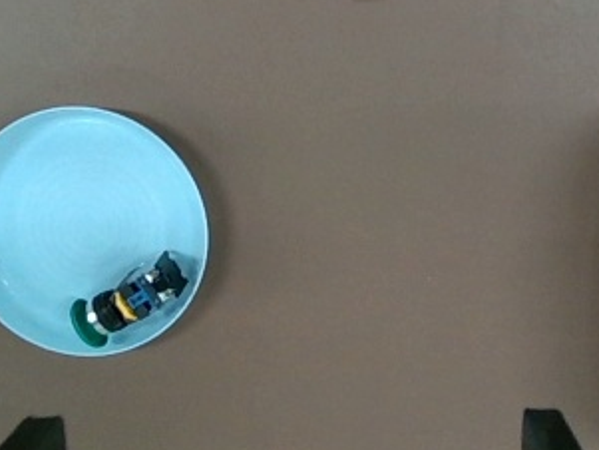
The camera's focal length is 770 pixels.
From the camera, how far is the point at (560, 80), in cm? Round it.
52 centimeters
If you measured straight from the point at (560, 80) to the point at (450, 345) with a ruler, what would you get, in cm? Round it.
21 centimeters
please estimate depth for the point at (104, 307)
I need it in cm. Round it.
56 centimeters
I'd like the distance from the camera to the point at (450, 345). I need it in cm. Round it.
58 centimeters
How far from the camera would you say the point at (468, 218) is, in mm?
556 millimeters
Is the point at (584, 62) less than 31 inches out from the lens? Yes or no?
Yes
